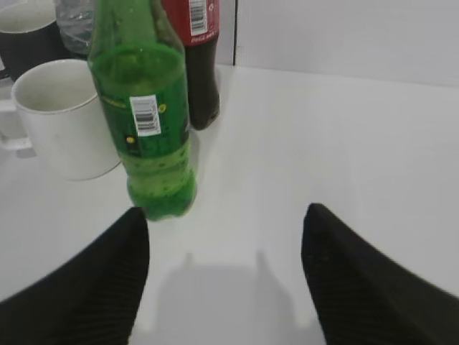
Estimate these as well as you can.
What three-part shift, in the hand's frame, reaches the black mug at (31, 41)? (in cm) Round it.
The black mug at (31, 41) is 22cm left, 3cm up and 33cm forward.

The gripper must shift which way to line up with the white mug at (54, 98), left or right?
Going by the photo, left.

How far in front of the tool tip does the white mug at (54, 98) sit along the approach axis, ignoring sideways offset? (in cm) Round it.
The white mug at (54, 98) is 26cm ahead.

